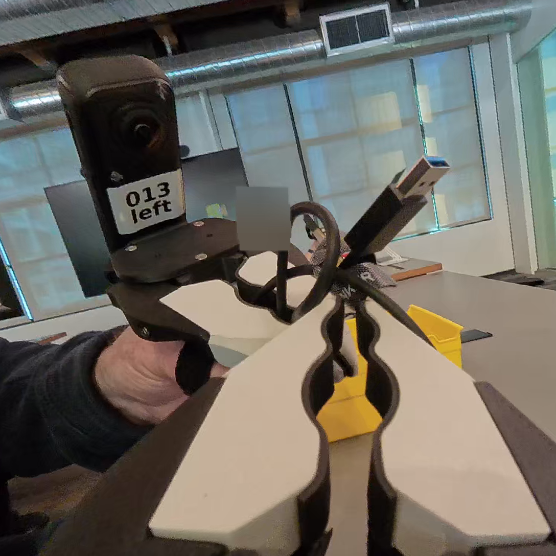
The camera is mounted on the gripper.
How much distance separates the camera from the strap at (353, 276)? Tell me briefly.
About 0.13 m from the camera.
How much distance separates the camera from the spot at (449, 343)? Tell me briefly.
About 0.43 m from the camera.
How much distance separates the camera from the plug at (388, 218)? Tell me briefly.
About 0.11 m from the camera.
